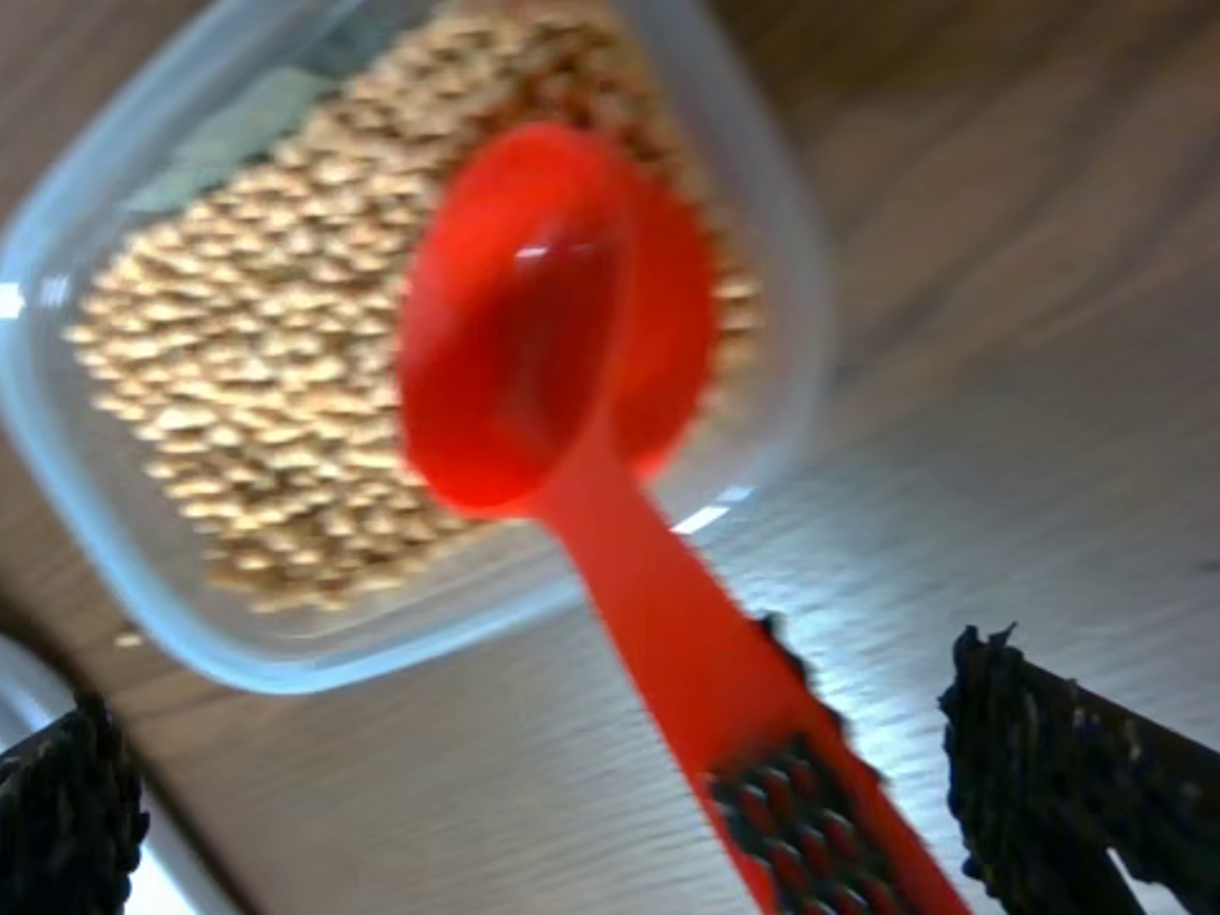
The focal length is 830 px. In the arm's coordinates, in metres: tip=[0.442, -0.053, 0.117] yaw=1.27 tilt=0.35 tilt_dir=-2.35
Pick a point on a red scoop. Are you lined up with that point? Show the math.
Red scoop: at (555, 321)
Going straight down, the gripper lands at: (669, 462)
Gap right in the picture: about -0.013 m
Gap up in the picture: about 0.043 m
Picture right, in the arm's axes = (cos(yaw), sin(yaw)) = (cos(1.27), sin(1.27)) = (0.296, 0.955)
Picture up, in the arm's axes = (-sin(yaw), cos(yaw)) = (-0.955, 0.296)
Move = gap right * picture right + gap up * picture up = -0.013 * (0.296, 0.955) + 0.043 * (-0.955, 0.296) = (-0.045, 0.000) m
Goal = tip + move = (0.442, -0.053) + (-0.045, 0.000) = (0.397, -0.053) m
Length of the move = sqrt((-0.045)^2 + 0.000^2) = 0.045 m
Lined up (within 0.02 m)? 0.045 >= 0.02, so no
